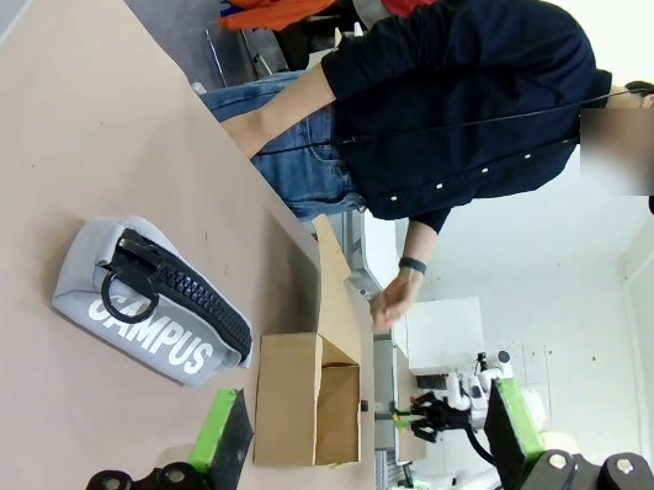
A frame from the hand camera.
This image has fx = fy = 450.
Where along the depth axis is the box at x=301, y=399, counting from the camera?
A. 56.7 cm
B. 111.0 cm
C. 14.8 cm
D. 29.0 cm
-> A
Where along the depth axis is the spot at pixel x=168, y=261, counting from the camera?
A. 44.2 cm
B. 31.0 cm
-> B
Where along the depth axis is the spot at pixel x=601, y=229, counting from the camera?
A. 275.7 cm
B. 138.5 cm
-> A
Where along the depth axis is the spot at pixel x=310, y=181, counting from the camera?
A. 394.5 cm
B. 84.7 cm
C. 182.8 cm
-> B
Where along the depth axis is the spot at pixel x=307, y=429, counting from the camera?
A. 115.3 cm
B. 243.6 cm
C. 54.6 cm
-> C
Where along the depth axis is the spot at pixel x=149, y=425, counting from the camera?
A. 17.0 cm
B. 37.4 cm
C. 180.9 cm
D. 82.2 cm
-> B
